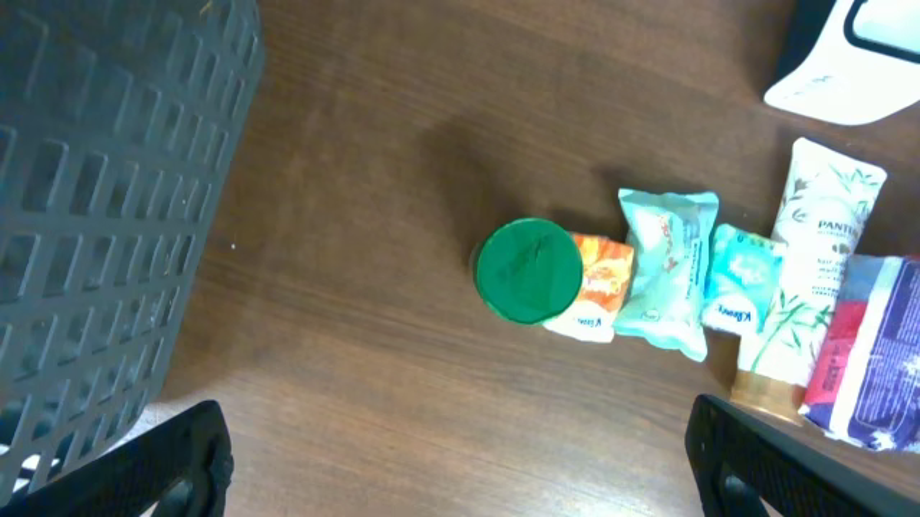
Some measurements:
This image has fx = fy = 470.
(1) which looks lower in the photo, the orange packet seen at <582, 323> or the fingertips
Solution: The fingertips
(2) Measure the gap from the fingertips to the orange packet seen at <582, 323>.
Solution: 264 mm
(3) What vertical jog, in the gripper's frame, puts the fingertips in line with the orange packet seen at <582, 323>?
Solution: Down by 121 mm
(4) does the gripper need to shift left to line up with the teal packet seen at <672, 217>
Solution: No
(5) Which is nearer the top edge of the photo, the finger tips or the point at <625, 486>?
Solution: The finger tips
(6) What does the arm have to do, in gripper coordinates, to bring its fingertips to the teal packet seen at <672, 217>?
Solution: Right by 152 mm, down by 49 mm, forward by 246 mm
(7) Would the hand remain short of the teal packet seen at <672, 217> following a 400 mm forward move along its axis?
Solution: No
